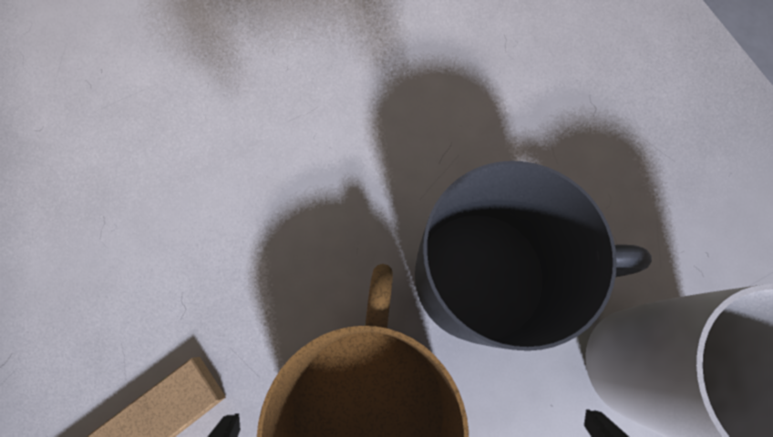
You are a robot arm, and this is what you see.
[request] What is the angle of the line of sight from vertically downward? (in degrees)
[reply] 15
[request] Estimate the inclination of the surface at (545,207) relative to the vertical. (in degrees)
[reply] 1
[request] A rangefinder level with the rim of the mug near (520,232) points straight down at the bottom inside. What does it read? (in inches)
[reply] 3
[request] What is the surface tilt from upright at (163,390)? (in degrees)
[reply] 90
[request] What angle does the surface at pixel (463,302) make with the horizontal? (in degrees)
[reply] 0
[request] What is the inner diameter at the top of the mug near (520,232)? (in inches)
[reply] 3
